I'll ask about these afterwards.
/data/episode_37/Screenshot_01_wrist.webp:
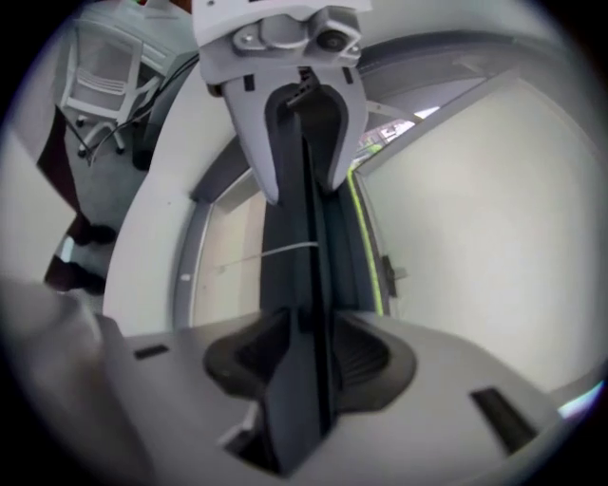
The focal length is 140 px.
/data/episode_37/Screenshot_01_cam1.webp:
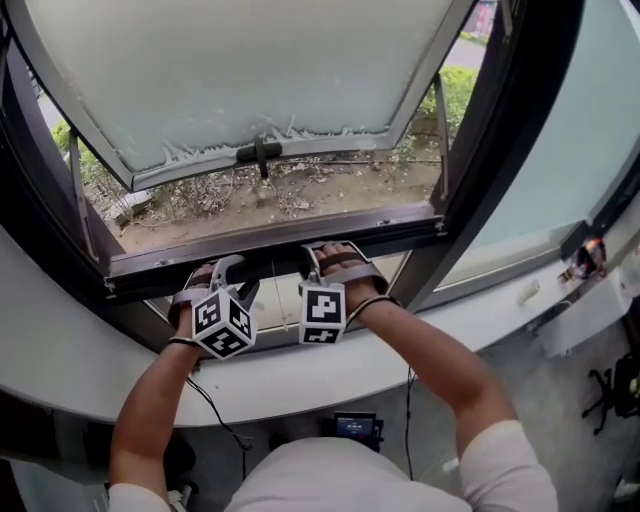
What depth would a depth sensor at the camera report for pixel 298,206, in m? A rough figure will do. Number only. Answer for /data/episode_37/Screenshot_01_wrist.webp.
0.15
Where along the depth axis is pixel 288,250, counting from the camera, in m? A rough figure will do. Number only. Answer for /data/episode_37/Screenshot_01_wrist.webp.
0.15
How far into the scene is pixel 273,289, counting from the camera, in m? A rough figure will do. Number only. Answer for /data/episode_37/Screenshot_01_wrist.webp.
0.15
